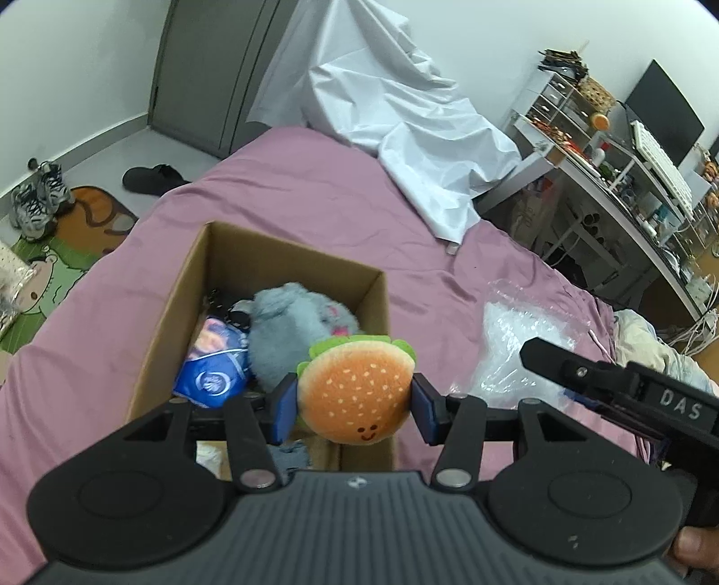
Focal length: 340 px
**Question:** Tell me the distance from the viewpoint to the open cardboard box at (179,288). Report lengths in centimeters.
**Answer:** 20.1 cm.

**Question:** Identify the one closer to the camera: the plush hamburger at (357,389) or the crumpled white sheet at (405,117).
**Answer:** The plush hamburger.

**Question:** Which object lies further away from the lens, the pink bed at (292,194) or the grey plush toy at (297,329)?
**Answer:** The pink bed.

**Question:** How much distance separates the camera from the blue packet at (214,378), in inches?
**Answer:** 9.2 in.

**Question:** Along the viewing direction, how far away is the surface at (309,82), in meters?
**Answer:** 0.557 m.

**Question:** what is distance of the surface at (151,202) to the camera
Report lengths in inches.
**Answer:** 36.8 in.

